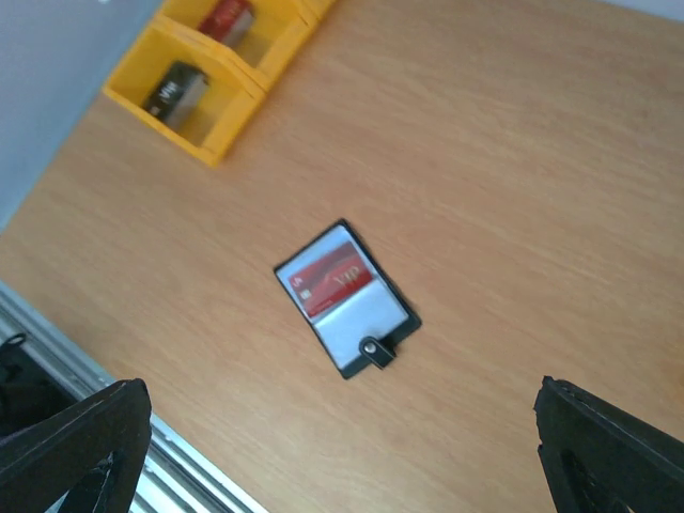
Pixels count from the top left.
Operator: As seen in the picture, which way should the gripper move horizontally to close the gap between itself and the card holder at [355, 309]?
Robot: right
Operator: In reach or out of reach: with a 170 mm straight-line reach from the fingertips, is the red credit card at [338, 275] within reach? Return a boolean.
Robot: false
